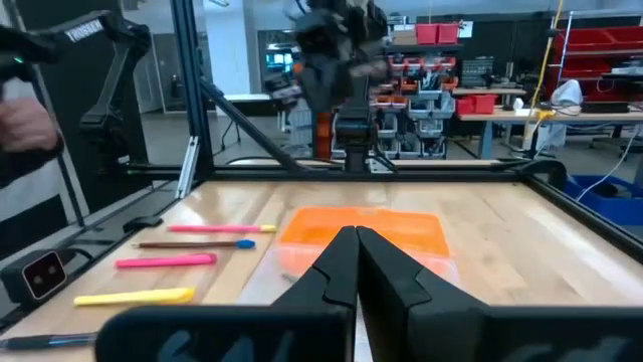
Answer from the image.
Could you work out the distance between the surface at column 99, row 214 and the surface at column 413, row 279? approx. 3.08 m
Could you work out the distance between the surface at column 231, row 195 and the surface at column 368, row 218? approx. 0.31 m
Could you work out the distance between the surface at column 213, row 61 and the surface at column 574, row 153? approx. 4.88 m
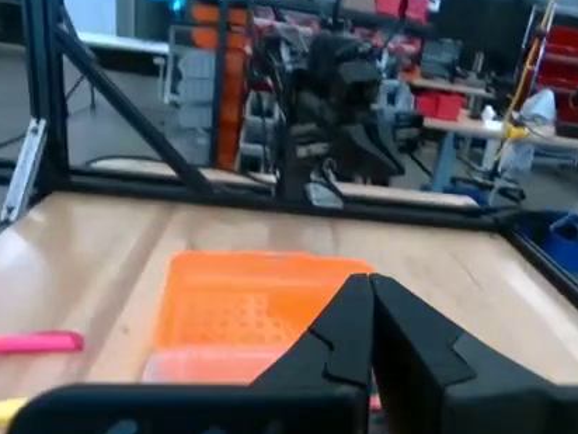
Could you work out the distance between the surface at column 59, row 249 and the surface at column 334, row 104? approx. 0.37 m
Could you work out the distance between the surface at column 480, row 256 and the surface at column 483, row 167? approx. 3.03 m
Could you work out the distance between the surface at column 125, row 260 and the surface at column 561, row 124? approx. 2.85 m
